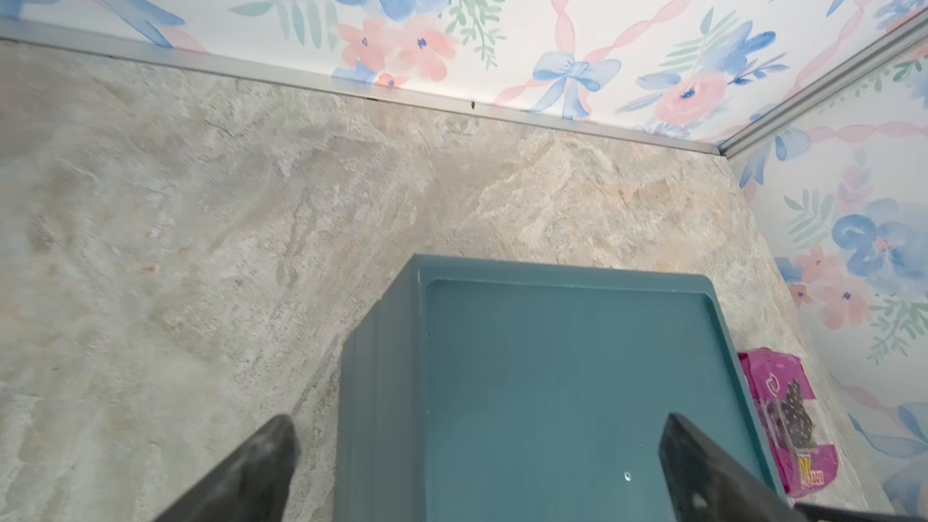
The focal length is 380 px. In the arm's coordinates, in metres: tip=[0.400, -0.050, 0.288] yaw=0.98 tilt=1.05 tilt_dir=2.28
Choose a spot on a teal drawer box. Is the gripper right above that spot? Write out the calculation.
Teal drawer box: pixel (516, 373)
Where the gripper would land: (418, 433)
Offset right in the picture ~ 0.041 m
Offset up in the picture ~ 0.021 m
Picture right, in the arm's axes = (cos(yaw), sin(yaw)) = (cos(0.98), sin(0.98)) = (0.557, 0.830)
Picture up, in the arm's axes = (-sin(yaw), cos(yaw)) = (-0.830, 0.557)
Move = offset right * picture right + offset up * picture up = 0.041 * (0.557, 0.830) + 0.021 * (-0.830, 0.557) = (0.005, 0.046) m
Goal = tip + move = (0.400, -0.050) + (0.005, 0.046) = (0.405, -0.004) m
Distance to move = sqrt(0.005**2 + 0.046**2) = 0.046 m
Lined up (within 0.02 m)? 0.046 >= 0.02, so no
